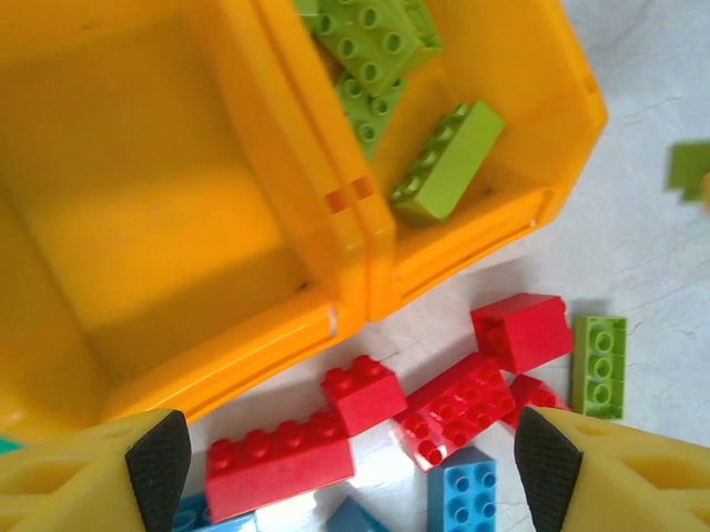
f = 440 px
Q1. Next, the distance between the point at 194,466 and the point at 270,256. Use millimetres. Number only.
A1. 106

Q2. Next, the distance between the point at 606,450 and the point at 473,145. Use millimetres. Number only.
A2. 169

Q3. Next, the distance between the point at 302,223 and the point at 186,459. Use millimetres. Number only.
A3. 105

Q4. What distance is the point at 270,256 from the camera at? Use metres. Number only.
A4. 0.213

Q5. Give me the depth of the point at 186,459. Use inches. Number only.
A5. 3.6

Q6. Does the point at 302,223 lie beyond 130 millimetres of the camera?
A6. yes

